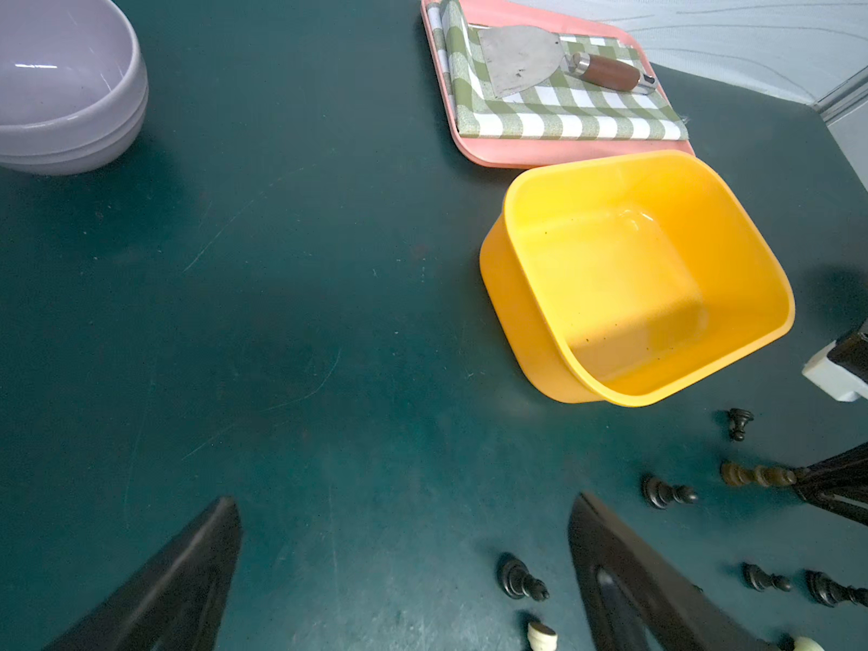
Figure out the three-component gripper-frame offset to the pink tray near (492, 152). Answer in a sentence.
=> Head 8.2 cm right, 6.3 cm up and 29.8 cm forward.
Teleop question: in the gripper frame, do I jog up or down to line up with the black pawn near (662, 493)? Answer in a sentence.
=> In the end effector's frame, the vertical direction toward the black pawn near (662, 493) is down.
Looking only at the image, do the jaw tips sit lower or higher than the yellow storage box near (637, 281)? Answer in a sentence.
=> In the image, the jaw tips appear lower than the yellow storage box near (637, 281).
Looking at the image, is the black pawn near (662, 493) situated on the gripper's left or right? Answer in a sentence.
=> Pretty sure it's right.
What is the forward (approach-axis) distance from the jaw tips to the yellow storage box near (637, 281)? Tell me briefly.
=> Around 25.0 cm forward.
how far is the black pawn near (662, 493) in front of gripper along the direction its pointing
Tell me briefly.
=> 11.6 cm in the pointing direction.
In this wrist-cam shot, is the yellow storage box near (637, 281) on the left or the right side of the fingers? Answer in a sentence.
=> That's right.
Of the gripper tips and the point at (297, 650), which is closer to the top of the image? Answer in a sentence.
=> The gripper tips are closer to the top edge than the point at (297, 650).
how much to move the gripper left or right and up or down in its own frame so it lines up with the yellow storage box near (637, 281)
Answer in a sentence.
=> The alignment correction needed for the yellow storage box near (637, 281) in the gripper frame is 21.5 cm right and 3.5 cm down.
